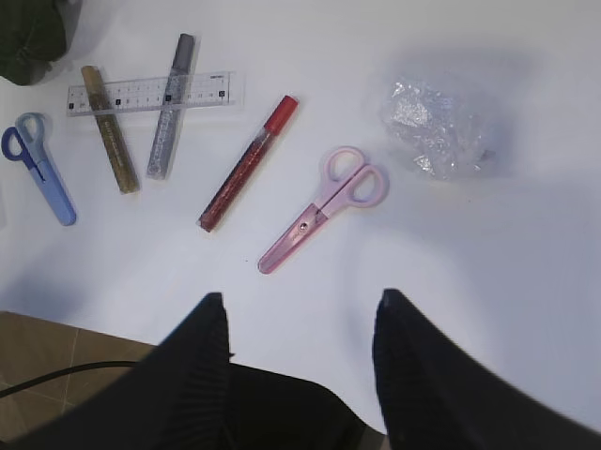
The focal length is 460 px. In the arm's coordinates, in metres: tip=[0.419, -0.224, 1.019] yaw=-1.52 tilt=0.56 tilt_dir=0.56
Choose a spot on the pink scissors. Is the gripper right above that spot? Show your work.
Pink scissors: pixel (324, 209)
Spot straight below the gripper: (381, 257)
Gap right in the image ≈ -0.044 m
Gap up in the image ≈ 0.036 m
Image right, in the arm's axes = (cos(yaw), sin(yaw)) = (cos(-1.52), sin(-1.52)) = (0.051, -0.999)
Image up, in the arm's axes = (-sin(yaw), cos(yaw)) = (0.999, 0.051)
Move = gap right · image right + gap up · image up = -0.044 · (0.051, -0.999) + 0.036 · (0.999, 0.051) = (0.034, 0.046) m
Target = tip + move = (0.419, -0.224) + (0.034, 0.046) = (0.453, -0.178) m
Length of the move = √(0.034² + 0.046²) = 0.057 m
Lined up (within 0.02 m)? 0.057 ≥ 0.02, so no
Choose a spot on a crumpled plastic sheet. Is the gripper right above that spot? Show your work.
Crumpled plastic sheet: pixel (432, 127)
Spot straight below the gripper: (381, 257)
Gap right in the image ≈ 0.038 m
Gap up in the image ≈ 0.091 m
Image right, in the arm's axes = (cos(yaw), sin(yaw)) = (cos(-1.52), sin(-1.52)) = (0.051, -0.999)
Image up, in the arm's axes = (-sin(yaw), cos(yaw)) = (0.999, 0.051)
Move = gap right · image right + gap up · image up = 0.038 · (0.051, -0.999) + 0.091 · (0.999, 0.051) = (0.093, -0.033) m
Target = tip + move = (0.419, -0.224) + (0.093, -0.033) = (0.512, -0.257) m
Length of the move = √(0.093² + (-0.033)²) = 0.099 m
Lined up (within 0.02 m)? 0.099 ≥ 0.02, so no
